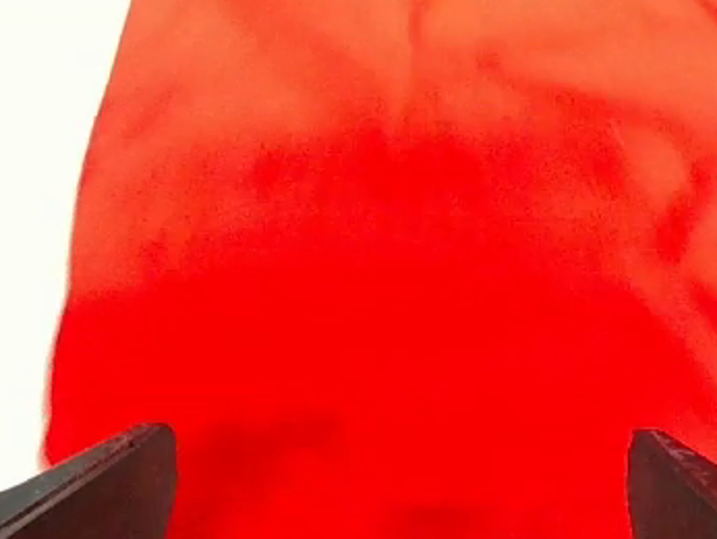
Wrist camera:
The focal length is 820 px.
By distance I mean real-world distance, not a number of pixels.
distance between point (59, 48) and point (52, 81): 0.007 m
point (562, 386) camera range: 0.190 m
point (88, 44) distance to camera: 0.192 m
